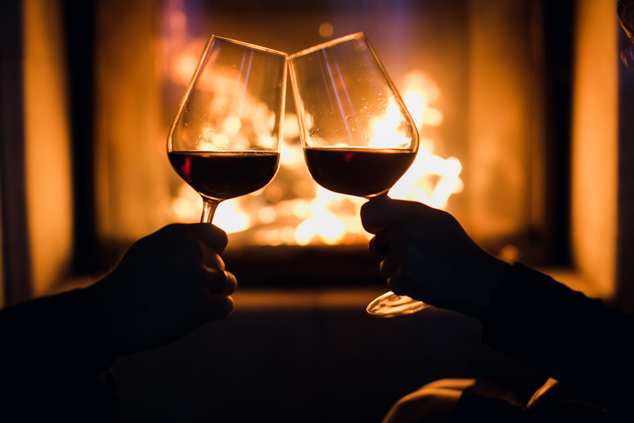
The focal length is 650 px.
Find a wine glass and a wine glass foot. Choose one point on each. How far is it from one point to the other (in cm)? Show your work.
Wine glass: at (353, 129), depth ≈ 50.9 cm
Wine glass foot: at (394, 305), depth ≈ 54.0 cm
Difference in the image plane ≈ 14.7 cm
Depth difference = 54.0 - 50.9 = 3.1 cm
Distance = sqrt(difference in the image plane^2 + depth difference^2) = sqrt(14.7^2 + 3.1^2) = 15.0 cm
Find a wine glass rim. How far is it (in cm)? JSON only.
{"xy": [329, 44], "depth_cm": 51.7}
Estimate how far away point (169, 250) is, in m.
0.463
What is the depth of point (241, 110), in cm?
51.7
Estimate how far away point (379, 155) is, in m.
0.501
